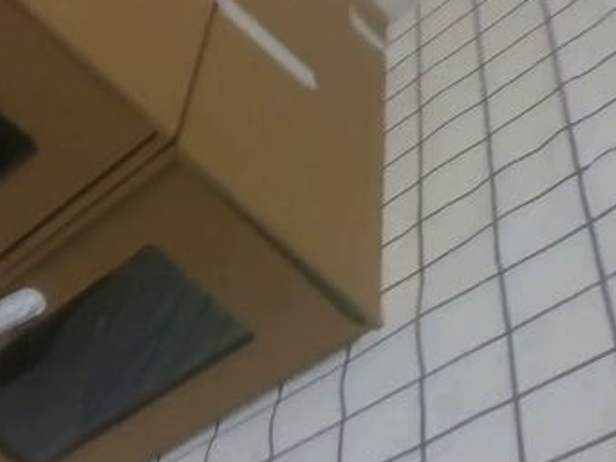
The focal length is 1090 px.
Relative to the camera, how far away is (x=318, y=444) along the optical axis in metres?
0.502

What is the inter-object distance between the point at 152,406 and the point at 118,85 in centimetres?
19.4

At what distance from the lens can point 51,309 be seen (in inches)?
21.07

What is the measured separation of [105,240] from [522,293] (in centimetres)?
19.0

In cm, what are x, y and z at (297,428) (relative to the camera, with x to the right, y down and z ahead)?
(-0.5, 9.5, 52.3)

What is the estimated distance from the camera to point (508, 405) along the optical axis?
1.403 feet

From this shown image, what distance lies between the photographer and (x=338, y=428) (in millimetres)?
499

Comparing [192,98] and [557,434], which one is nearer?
[557,434]

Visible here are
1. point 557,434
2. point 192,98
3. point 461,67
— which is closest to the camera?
point 557,434

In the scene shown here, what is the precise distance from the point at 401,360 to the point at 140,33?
0.189m

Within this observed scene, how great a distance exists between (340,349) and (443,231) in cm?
7.8

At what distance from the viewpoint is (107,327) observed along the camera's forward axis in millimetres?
541

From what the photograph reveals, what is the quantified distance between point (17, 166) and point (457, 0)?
1.141 ft

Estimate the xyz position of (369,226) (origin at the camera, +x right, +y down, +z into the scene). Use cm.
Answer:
(3.2, -0.2, 57.5)

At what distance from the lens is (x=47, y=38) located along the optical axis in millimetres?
444

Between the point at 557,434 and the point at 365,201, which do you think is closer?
the point at 557,434

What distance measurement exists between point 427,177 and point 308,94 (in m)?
0.080

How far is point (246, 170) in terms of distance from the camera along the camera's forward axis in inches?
19.87

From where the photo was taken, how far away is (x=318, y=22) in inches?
26.59

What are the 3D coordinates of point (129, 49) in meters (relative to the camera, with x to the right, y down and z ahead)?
(-0.078, -0.079, 0.478)

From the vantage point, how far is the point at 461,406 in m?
0.447

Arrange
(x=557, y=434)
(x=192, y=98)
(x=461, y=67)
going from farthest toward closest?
1. (x=461, y=67)
2. (x=192, y=98)
3. (x=557, y=434)

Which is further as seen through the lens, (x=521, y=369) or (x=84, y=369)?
(x=84, y=369)
